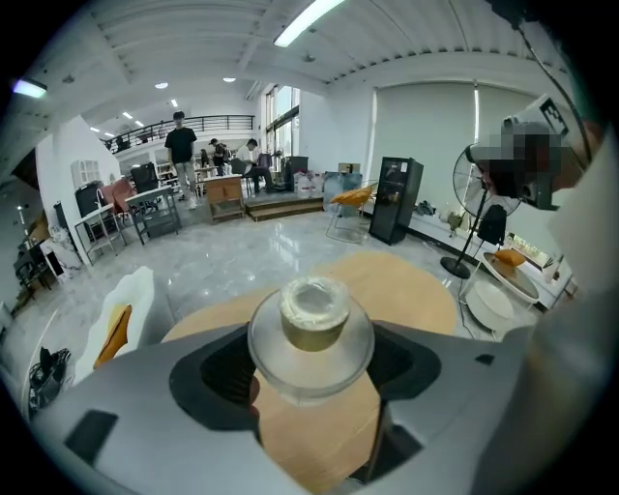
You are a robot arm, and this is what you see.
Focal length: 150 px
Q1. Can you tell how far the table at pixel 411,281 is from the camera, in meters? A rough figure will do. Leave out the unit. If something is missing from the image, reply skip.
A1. 0.5

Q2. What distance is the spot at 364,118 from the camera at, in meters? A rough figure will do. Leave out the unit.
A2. 2.2

